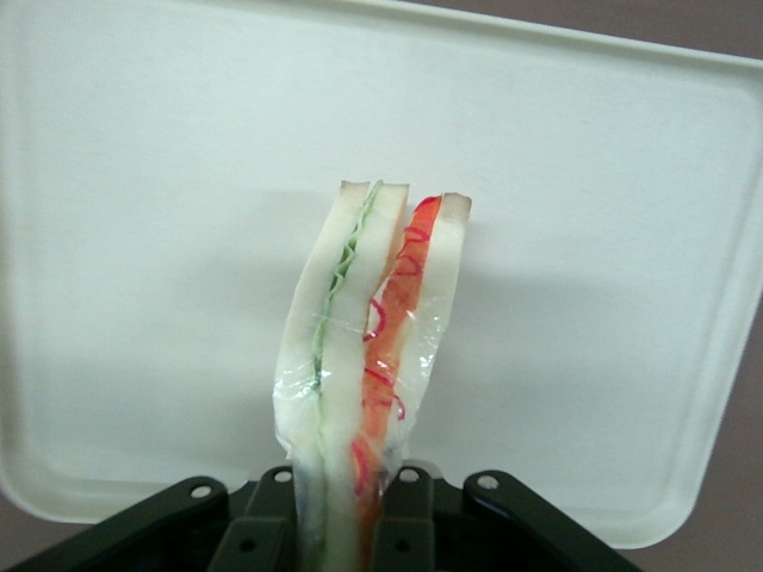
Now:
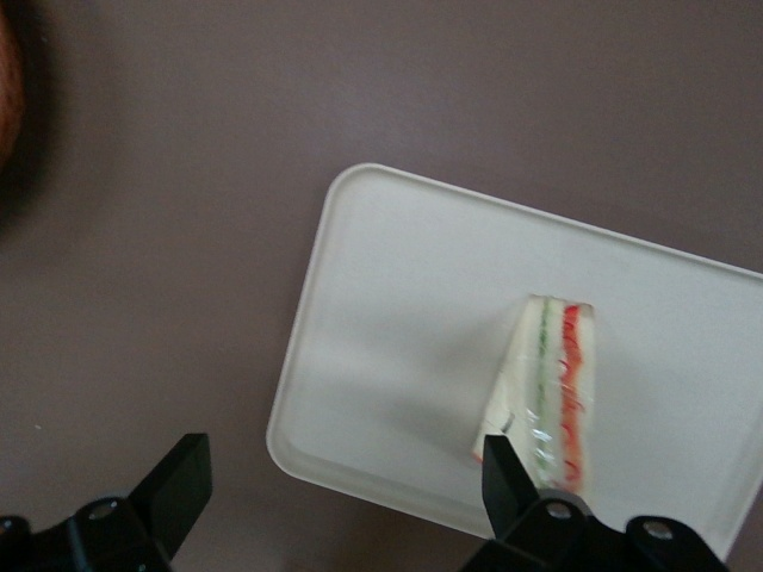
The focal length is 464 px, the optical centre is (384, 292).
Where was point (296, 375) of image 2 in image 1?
[23, 361]
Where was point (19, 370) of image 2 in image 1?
out of view
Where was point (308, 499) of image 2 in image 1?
hidden
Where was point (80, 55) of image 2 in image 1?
out of view
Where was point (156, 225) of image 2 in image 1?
out of view
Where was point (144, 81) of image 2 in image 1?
out of view
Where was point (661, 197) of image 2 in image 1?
out of view
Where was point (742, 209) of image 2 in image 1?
out of view
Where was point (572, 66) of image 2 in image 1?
out of view
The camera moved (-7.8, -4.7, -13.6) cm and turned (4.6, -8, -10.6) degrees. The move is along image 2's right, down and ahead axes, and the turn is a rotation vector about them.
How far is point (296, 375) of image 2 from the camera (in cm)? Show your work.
Match in image 1: (23, 361)
Lens distortion: small
Without the rotation = (23, 361) rotated by (-4.6, 8, 10.6) degrees = (106, 334)
Shift in x = 106 − 296 = -190 px
Pixels from centre = 106 − 384 = -278 px
Depth = (focal length × move right − pixels from centre × move ahead) / shift = (464 × (-7.8) − (-278) × (-13.6)) / (-190) = (-3619.2 − 3780.8) / (-190) = -7400 / (-190) = 38.9 cm
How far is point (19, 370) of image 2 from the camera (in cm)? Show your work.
Match in image 1: out of view, so can't triangulate
Depth by eye ≈ 41.6 cm
